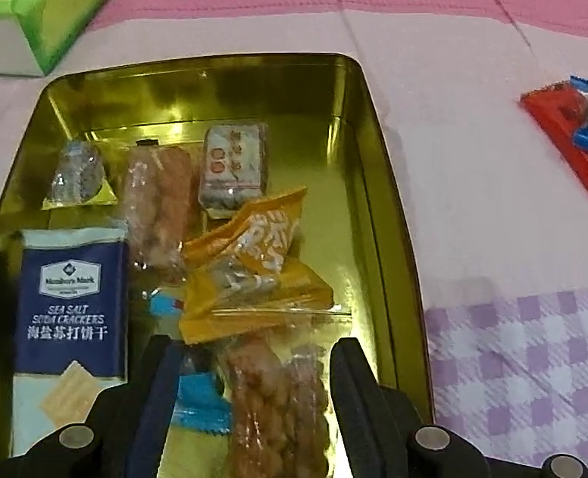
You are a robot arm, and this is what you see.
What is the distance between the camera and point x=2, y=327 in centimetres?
roughly 17.2 centimetres
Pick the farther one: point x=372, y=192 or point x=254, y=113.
point x=254, y=113
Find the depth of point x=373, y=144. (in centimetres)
roughly 21.5 centimetres
